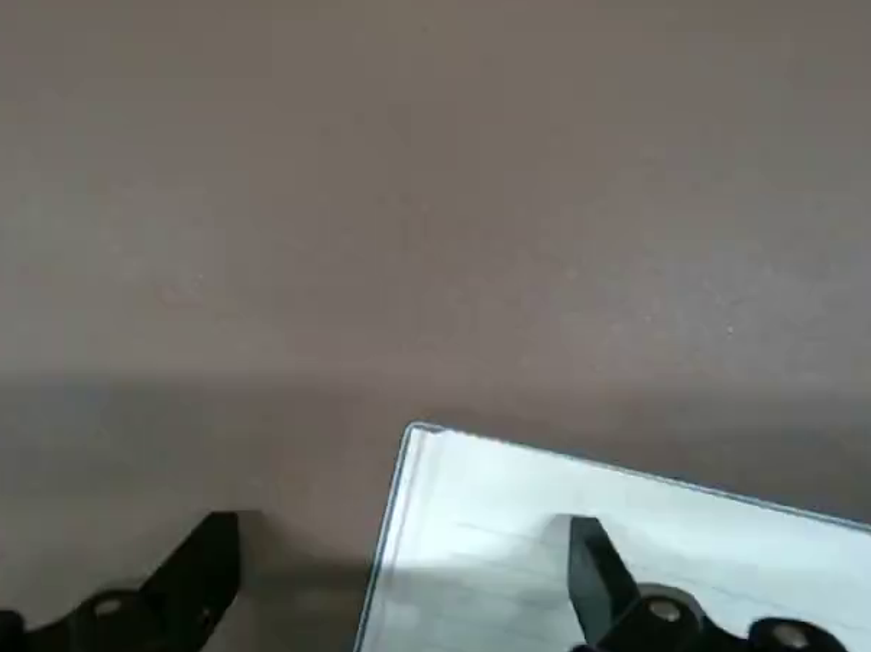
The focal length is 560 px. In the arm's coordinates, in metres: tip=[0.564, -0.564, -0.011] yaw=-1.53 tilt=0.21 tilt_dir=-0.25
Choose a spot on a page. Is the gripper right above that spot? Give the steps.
Page: pixel (468, 593)
Spot straight below the gripper: (406, 522)
Offset right in the picture ≈ 0.016 m
Offset up in the picture ≈ -0.015 m
Picture right, in the arm's axes = (cos(yaw), sin(yaw)) = (cos(-1.53), sin(-1.53)) = (0.041, -0.999)
Picture up, in the arm's axes = (-sin(yaw), cos(yaw)) = (0.999, 0.041)
Move = offset right × picture right + offset up × picture up = 0.016 × (0.041, -0.999) + (-0.015) × (0.999, 0.041) = (-0.014, -0.017) m
Goal = tip + move = (0.564, -0.564) + (-0.014, -0.017) = (0.550, -0.581) m
Length of the move = √((-0.014)² + (-0.017)²) = 0.022 m
Lined up (within 0.02 m)? 0.022 ≥ 0.02, so no
